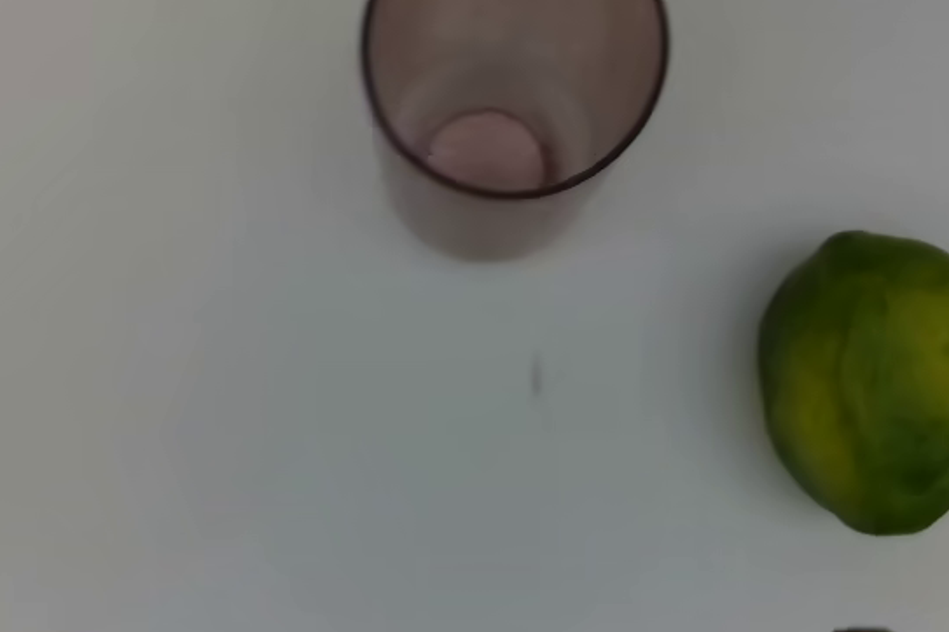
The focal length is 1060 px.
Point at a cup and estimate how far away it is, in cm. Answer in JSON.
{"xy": [514, 119], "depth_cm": 33.6}
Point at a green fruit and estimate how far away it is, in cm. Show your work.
Position in the image: (874, 381)
Edges: (872, 234), (872, 535)
Span in the image = 535 - 234 = 301 px
Real span: about 8.2 cm
Distance = focal length * real span / span in the image = 1060 * 8.2 / 301 = 28.9 cm
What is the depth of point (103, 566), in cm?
32.5
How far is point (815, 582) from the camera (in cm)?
32.5
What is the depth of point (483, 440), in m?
0.328
